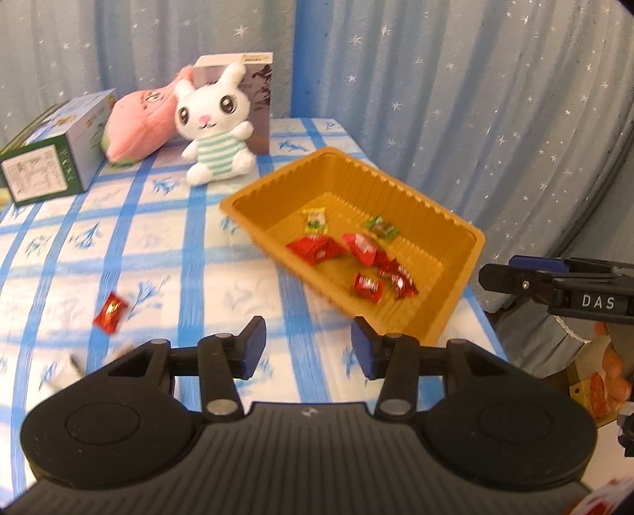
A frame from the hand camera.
Query: The spot at column 491, row 369 — depth, in cm? Digits only.
Result: 7
Query: The spot at column 106, row 128 vs the spot at column 323, row 338: how much deeper into the scene is the first, in cm? Digits only.
Result: 13
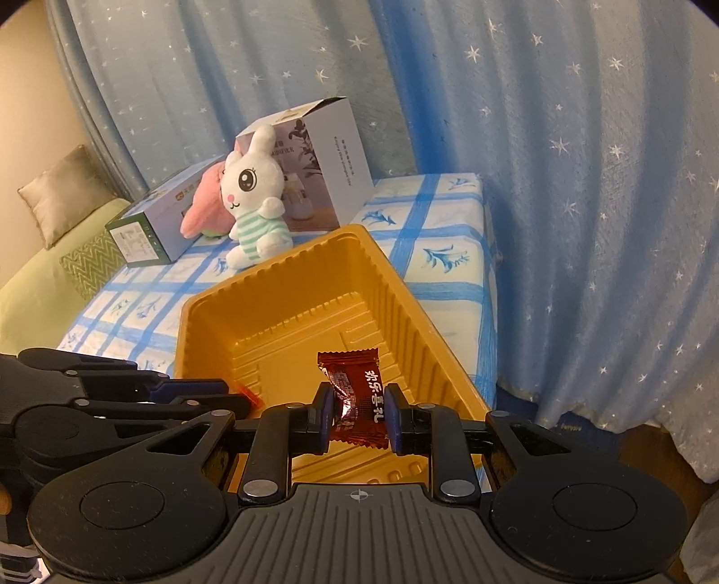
Query: The spot at column 254, row 334 — depth, in cm? Digits only.
Result: 37
Query: The spot at column 204, row 102 vs the spot at column 617, row 295: how much deeper into the scene is the first, in cm? Digits only.
Result: 23
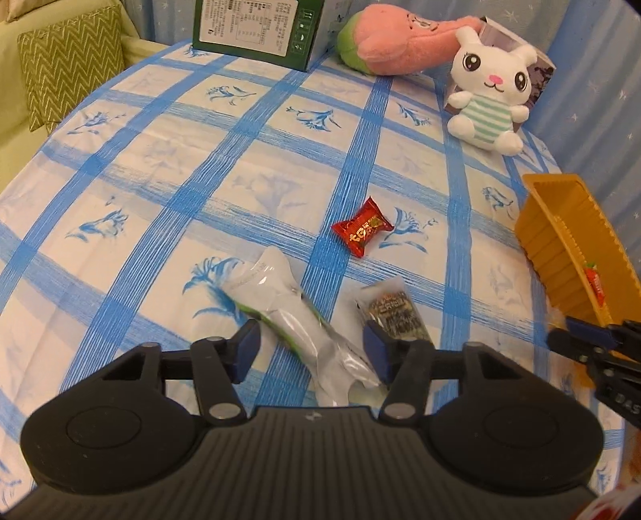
Query: The spot at column 289, row 223 — depth, in cm? Digits only.
Result: 23
Query: The spot at column 261, row 143 vs the spot at column 178, row 183: how much deeper into the scene is the first, in cm? Digits only.
Result: 4
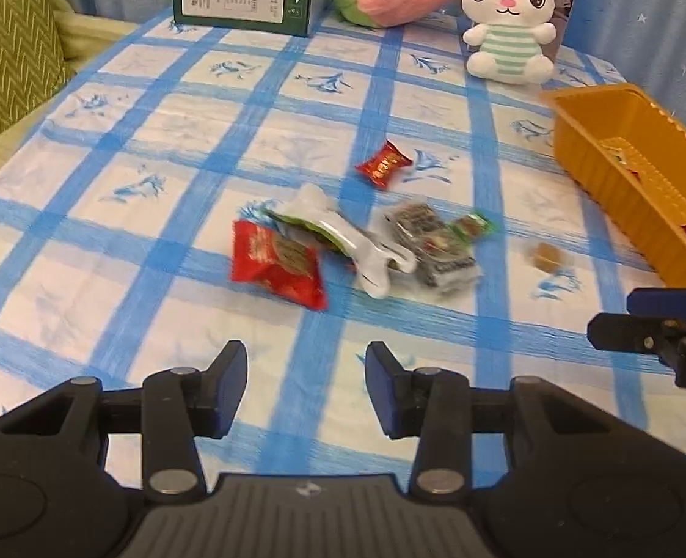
Query: The spot at column 200, row 287 — depth, in cm? Digits only.
Result: 30
